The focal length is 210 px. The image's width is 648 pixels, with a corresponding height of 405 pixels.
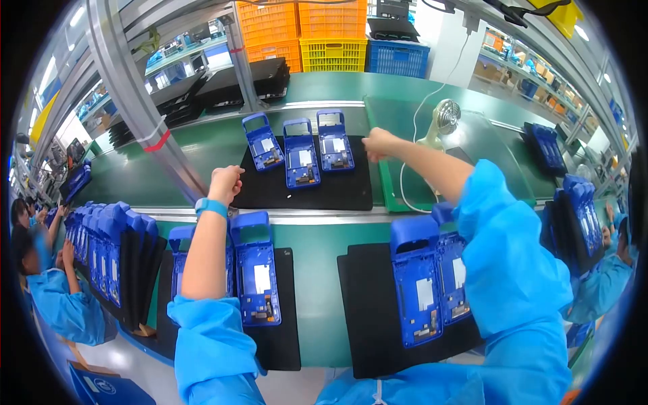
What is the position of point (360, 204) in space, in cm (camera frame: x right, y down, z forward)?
(7.3, 1.2, 46.9)

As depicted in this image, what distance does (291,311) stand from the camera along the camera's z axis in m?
0.335

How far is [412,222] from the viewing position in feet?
1.003

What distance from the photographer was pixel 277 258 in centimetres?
38.8

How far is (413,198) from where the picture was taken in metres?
0.462

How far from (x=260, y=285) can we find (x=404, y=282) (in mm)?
260

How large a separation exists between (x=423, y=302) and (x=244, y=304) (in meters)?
0.325

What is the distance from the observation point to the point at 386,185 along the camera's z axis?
19.02 inches

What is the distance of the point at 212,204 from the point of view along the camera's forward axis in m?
0.303

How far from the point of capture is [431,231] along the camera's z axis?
0.296 m

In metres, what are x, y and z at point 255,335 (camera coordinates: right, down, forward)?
(-0.135, 0.251, 0.306)

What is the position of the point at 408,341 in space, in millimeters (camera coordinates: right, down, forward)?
(136, 242, 273)

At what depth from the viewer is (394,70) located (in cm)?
135.9

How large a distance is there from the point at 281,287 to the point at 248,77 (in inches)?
25.15

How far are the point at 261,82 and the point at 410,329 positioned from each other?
856mm

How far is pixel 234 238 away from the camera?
0.396 m

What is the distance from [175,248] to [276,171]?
0.322 m

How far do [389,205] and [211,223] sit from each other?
360 mm
